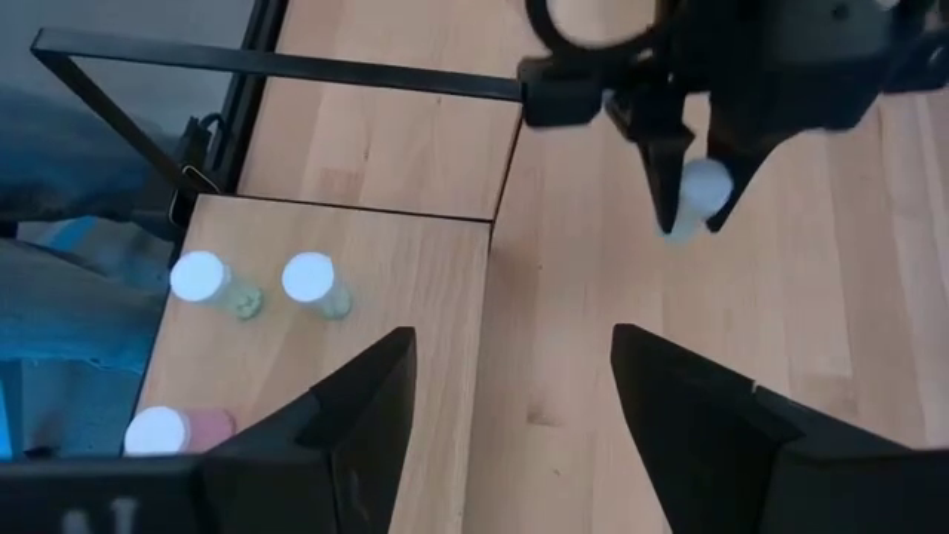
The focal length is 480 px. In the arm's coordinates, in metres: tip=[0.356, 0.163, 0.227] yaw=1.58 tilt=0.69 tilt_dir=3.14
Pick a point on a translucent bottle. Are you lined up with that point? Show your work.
Translucent bottle: pixel (205, 284)
Spot straight below the gripper: (485, 401)
Error right in the image ≈ -0.146 m
Error up in the image ≈ 0.051 m
Image right, in the arm's axes = (cos(yaw), sin(yaw)) = (cos(1.58), sin(1.58)) = (-0.009, 1.000)
Image up, in the arm's axes = (-sin(yaw), cos(yaw)) = (-1.000, -0.009)
Move = error right · image right + error up · image up = -0.146 · (-0.009, 1.000) + 0.051 · (-1.000, -0.009) = (-0.050, -0.146) m
Target = tip + move = (0.356, 0.163) + (-0.050, -0.146) = (0.306, 0.017) m
Length of the move = √((-0.050)² + (-0.146)²) = 0.154 m
Lined up (within 0.02 m)? 0.154 ≥ 0.02, so no
